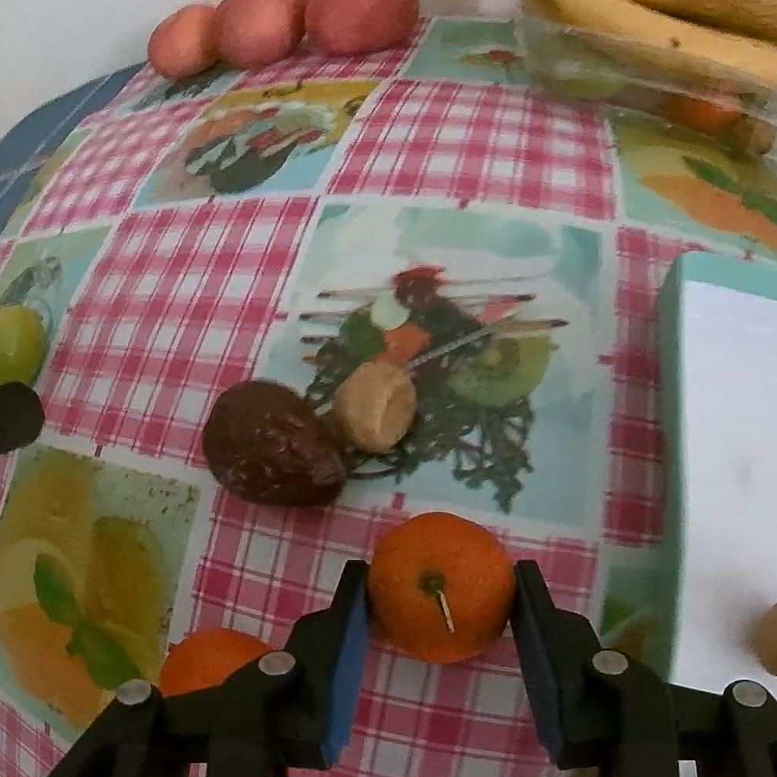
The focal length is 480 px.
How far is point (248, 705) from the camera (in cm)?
6.3
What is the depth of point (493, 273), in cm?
15.7
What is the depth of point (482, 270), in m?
0.16
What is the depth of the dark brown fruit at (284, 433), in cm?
12.9
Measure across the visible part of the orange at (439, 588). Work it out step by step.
Real size ≈ 3.5 cm
Edge pixels: (422, 660), (458, 517)
Apparent size = sqrt((458 - 422)^2 + (660 - 517)^2) = 147 px
